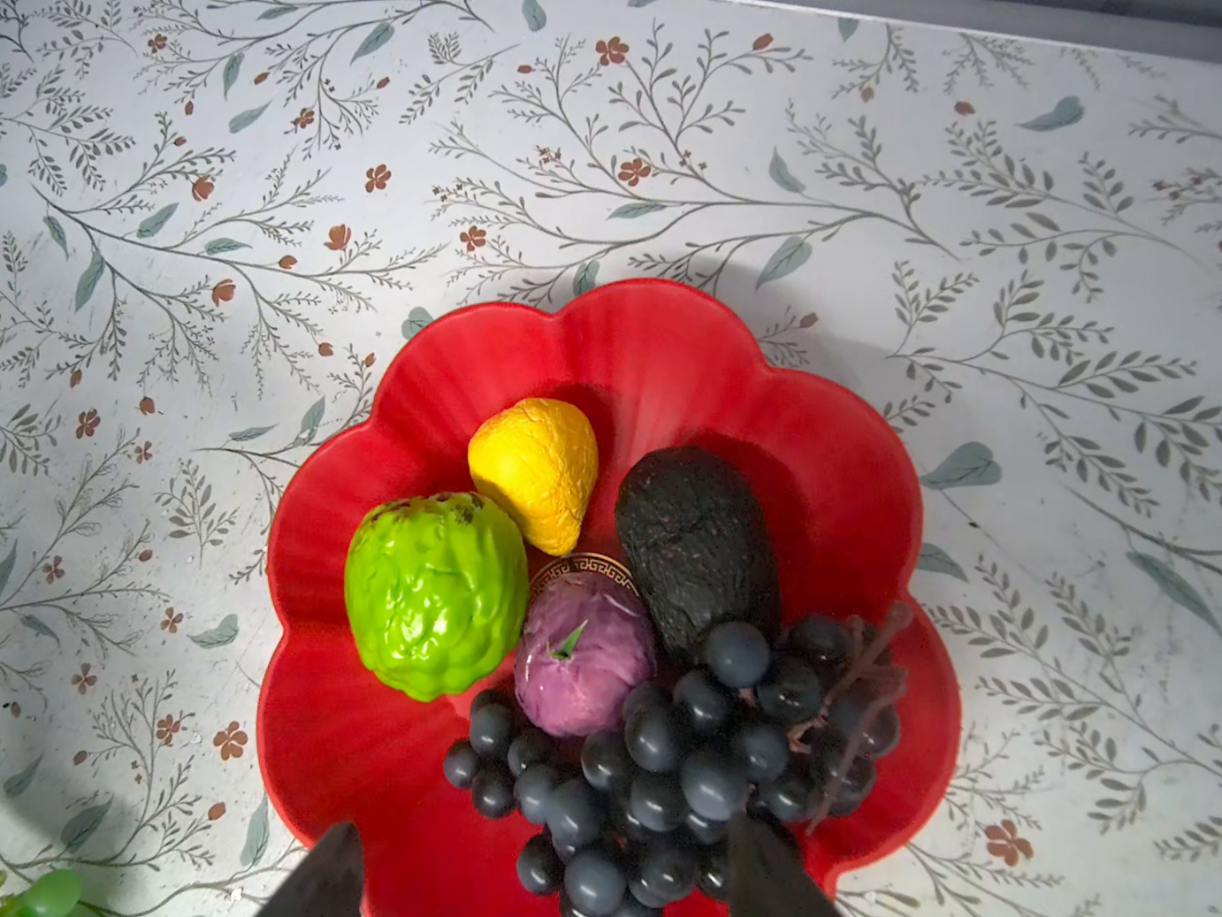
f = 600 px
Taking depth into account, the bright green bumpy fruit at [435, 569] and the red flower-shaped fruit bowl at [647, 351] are 12.2 cm apart.
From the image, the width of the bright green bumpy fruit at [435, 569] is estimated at 6.7 cm.
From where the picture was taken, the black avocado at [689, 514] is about 21.2 cm away.
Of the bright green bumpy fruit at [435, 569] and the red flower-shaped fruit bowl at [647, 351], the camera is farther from the red flower-shaped fruit bowl.
